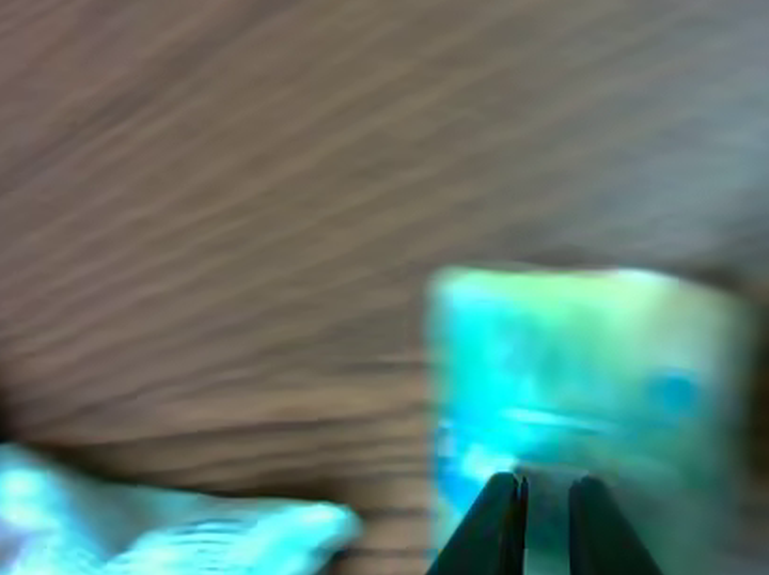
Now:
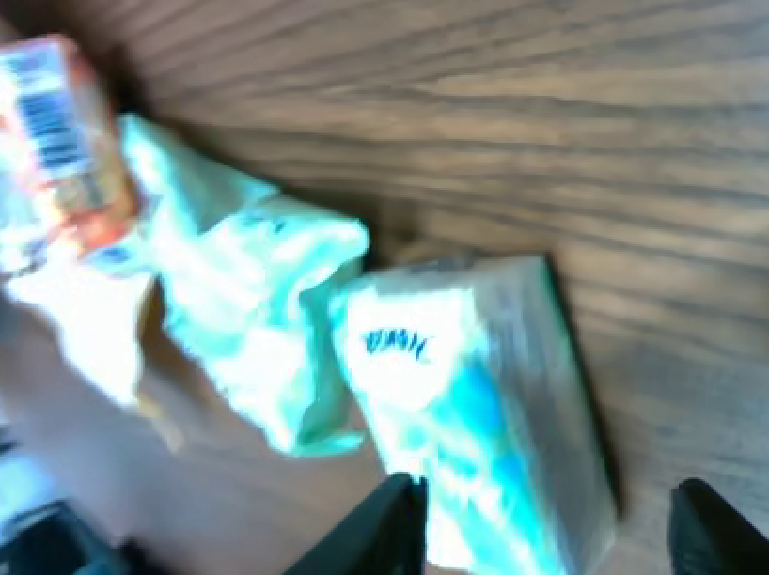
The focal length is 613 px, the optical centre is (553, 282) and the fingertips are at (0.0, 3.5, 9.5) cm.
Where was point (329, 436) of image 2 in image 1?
out of view
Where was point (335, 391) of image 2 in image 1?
out of view
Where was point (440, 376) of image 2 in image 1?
out of view
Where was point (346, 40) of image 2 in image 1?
[297, 328]
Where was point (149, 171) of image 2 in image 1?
[22, 507]
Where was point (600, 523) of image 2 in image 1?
out of view
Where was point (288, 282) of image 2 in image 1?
out of view
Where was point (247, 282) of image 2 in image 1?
out of view
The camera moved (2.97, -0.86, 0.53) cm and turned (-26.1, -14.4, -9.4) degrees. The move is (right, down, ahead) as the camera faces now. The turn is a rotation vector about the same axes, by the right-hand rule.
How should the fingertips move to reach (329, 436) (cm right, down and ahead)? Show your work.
In image 1: out of view, so can't triangulate
Depth by eye ≈ 16.9 cm
Right of the camera = (x − centre x) × depth ÷ focal length = (329 − 553) × 16.9 ÷ 613 = -6.2 cm
Down from the camera = (y − centre y) × depth ÷ focal length = (436 − 282) × 16.9 ÷ 613 = 4.2 cm
Offset = (right, down, depth) − fingertips = (-6.2, 4.2, 16.9) − (0.0, 3.5, 9.5) = (-6.2, 0.7, 7.4) cm
Between the fingers? no
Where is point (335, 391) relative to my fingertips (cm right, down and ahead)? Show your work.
In image 1: out of view, so can't triangulate
Depth by eye ≈ 16.1 cm
Right of the camera = (x − centre x) × depth ÷ focal length = (335 − 553) × 16.1 ÷ 613 = -5.7 cm
Down from the camera = (y − centre y) × depth ÷ focal length = (391 − 282) × 16.1 ÷ 613 = 2.9 cm
Offset = (right, down, depth) − fingertips = (-5.7, 2.9, 16.1) − (0.0, 3.5, 9.5) = (-5.7, -0.6, 6.6) cm
Between the fingers? no
